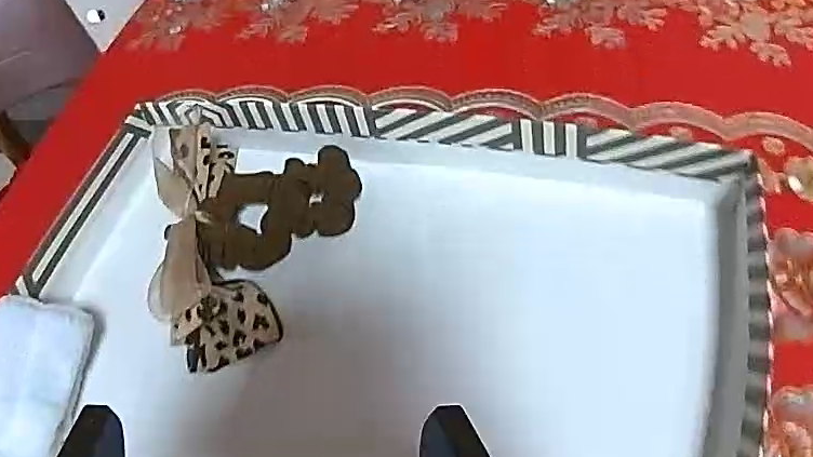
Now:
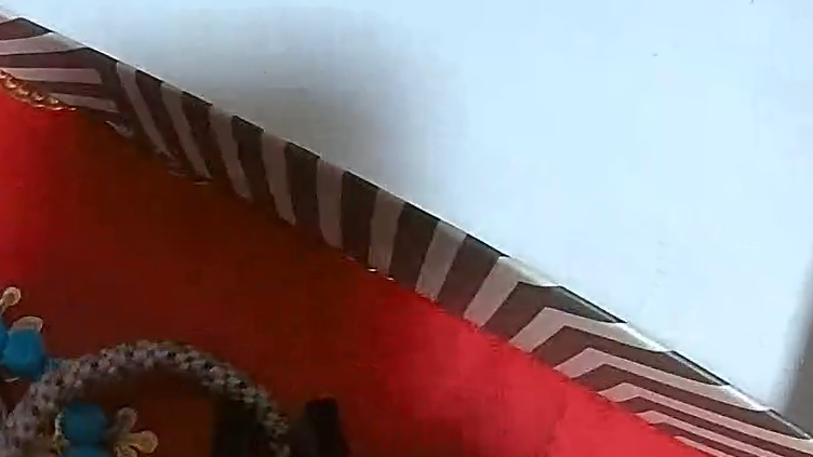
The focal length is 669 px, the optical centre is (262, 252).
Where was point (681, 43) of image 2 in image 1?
[549, 416]
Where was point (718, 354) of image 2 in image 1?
out of view
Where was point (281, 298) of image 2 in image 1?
out of view
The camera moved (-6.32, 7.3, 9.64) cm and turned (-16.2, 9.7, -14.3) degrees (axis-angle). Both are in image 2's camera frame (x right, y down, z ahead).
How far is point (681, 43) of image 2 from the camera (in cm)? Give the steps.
In image 1: (549, 416)
Lens distortion: too large to triangulate
Estimated depth ≈ 15.7 cm
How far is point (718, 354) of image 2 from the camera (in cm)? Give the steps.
In image 1: out of view, so can't triangulate
Estimated depth ≈ 12.4 cm
